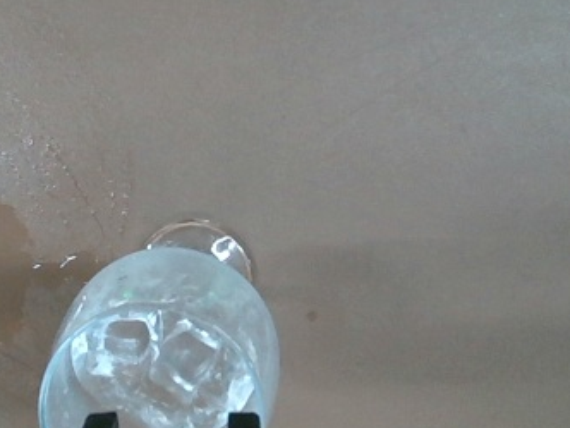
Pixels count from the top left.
d(the ice near (x=160, y=360), point (x=522, y=401)) - 27.1 cm
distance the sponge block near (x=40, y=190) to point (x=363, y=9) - not in the image
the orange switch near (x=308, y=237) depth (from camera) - no orange switch in view
